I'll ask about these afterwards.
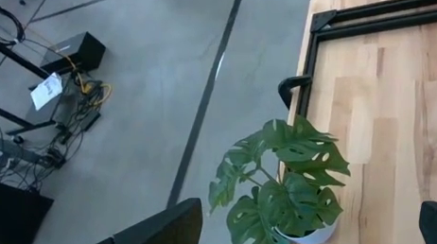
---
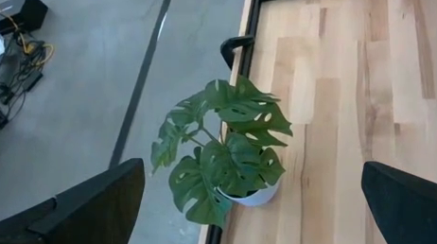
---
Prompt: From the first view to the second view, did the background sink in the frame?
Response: no

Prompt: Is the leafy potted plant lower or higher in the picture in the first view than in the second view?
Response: lower

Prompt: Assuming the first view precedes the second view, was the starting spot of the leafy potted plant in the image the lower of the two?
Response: yes

